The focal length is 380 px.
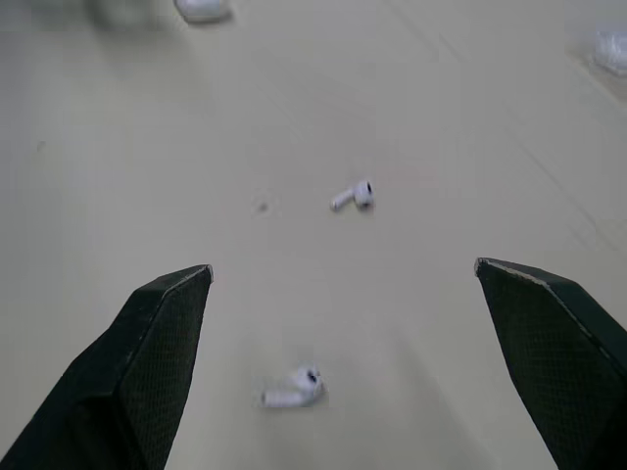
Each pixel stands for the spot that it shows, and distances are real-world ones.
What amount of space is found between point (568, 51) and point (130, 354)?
50.0cm

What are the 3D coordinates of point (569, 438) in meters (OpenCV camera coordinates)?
(0.045, 0.036, 0.067)

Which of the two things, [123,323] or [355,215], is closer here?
[123,323]

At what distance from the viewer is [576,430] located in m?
0.07

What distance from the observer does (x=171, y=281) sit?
0.08 m

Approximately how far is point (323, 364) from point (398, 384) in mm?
37

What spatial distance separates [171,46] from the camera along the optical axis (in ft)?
1.03

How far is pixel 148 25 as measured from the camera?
0.32 m

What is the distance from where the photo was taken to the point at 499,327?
93 millimetres

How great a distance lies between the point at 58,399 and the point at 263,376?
0.13 metres

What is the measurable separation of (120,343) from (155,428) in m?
0.02

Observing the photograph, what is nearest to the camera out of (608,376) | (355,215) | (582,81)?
(608,376)

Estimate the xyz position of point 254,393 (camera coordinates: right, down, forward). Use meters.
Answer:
(-0.028, 0.072, 0.175)

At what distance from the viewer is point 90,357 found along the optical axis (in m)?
0.06

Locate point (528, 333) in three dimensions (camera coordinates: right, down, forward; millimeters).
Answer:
(45, 20, 79)

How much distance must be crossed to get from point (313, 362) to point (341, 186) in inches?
4.79

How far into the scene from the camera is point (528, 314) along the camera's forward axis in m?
0.08

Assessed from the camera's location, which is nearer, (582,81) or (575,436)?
(575,436)

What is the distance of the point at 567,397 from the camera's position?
67mm

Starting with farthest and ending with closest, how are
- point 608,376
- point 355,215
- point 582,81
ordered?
point 582,81 → point 355,215 → point 608,376

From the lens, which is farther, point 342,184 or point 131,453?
point 342,184

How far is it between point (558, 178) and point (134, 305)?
325 mm

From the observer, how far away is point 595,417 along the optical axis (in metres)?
0.06
